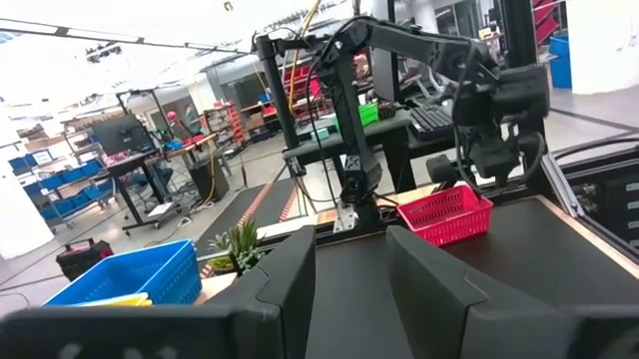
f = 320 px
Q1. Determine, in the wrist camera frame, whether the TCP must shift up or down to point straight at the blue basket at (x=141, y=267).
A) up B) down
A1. B

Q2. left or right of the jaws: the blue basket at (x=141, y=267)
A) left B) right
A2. A

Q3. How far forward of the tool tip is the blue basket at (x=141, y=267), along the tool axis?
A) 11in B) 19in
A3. A

